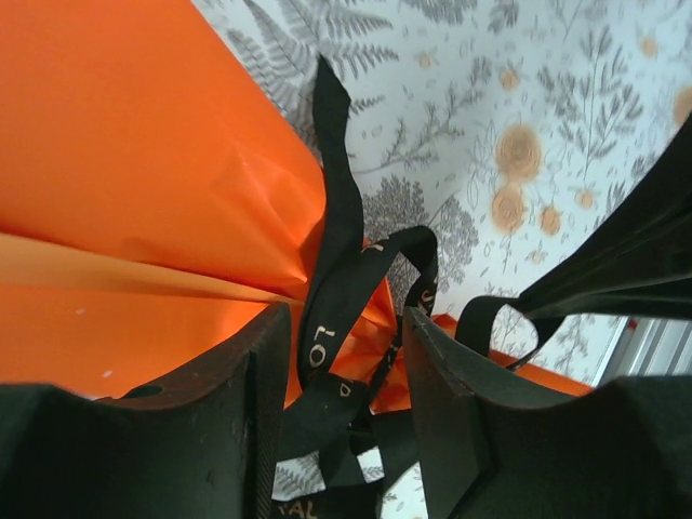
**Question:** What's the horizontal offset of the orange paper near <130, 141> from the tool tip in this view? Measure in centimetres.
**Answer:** 8.9 centimetres to the left

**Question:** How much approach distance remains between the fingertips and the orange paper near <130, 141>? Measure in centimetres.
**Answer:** Approx. 6.6 centimetres

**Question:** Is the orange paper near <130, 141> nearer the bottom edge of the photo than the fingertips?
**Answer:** No

